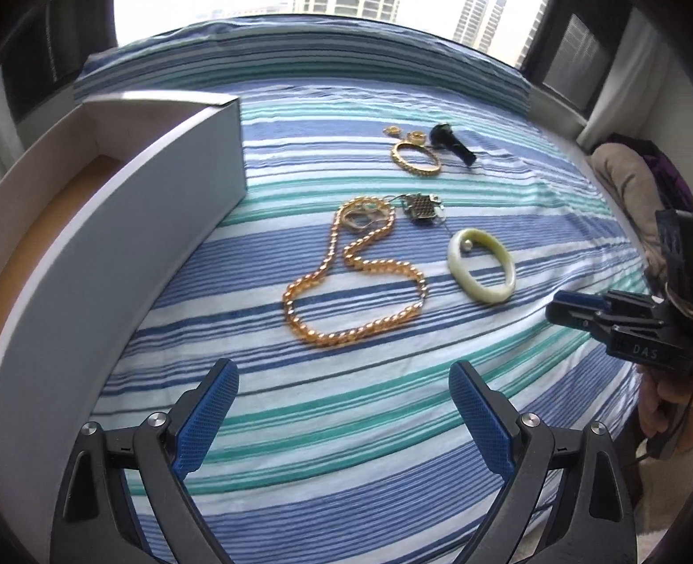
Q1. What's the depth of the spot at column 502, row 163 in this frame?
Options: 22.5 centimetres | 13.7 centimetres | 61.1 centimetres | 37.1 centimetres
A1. 37.1 centimetres

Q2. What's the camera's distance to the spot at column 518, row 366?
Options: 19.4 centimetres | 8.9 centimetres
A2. 19.4 centimetres

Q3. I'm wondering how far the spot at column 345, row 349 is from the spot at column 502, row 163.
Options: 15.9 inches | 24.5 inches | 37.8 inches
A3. 15.9 inches

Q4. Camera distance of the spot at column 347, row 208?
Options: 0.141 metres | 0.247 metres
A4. 0.247 metres

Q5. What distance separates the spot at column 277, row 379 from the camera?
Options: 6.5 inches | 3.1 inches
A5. 6.5 inches

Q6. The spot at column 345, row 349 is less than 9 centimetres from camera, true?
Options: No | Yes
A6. No

